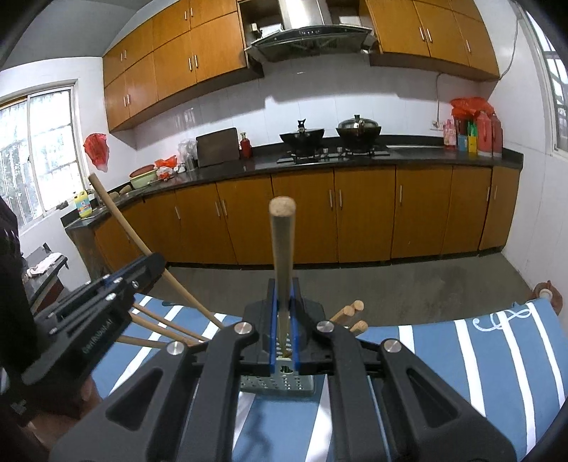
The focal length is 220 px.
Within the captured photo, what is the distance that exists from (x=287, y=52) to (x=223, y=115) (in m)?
0.787

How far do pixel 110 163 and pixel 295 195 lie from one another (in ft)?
6.364

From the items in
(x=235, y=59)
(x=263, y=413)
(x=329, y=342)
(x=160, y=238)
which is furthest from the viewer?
(x=160, y=238)

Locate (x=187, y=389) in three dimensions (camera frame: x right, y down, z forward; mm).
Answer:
(-31, 51, 52)

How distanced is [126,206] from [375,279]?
1.913 metres

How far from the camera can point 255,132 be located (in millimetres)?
1698

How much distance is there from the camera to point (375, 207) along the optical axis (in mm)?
1245

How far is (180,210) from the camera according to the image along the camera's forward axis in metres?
1.525

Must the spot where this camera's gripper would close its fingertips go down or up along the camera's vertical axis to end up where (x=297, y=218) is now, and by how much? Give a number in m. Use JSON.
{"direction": "up", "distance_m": 0.120}

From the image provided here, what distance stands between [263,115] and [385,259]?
1.475m

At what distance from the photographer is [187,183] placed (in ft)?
4.631

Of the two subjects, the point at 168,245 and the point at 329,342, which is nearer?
the point at 329,342

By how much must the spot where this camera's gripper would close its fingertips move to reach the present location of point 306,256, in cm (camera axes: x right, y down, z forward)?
(16.1, 13.5, 138.9)

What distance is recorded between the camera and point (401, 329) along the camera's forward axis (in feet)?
1.128

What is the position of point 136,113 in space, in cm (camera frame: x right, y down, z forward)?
(-130.9, -106.2, 141.3)

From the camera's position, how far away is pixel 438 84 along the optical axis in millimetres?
1150

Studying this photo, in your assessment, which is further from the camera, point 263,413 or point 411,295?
point 411,295

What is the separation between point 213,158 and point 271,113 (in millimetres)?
647

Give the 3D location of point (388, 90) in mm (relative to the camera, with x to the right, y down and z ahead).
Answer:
(841, -1122, 1316)

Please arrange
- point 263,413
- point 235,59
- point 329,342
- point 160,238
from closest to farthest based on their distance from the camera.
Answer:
point 329,342
point 263,413
point 235,59
point 160,238

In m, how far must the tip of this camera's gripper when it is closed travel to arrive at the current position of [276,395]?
0.267

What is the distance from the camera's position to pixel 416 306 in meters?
1.051

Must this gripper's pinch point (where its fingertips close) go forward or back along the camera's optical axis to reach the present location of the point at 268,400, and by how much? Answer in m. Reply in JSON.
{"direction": "forward", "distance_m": 0.140}

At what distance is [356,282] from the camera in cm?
135.9

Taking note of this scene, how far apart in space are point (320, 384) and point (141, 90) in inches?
87.21

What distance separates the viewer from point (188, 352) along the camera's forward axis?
62 mm

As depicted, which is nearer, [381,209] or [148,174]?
[381,209]
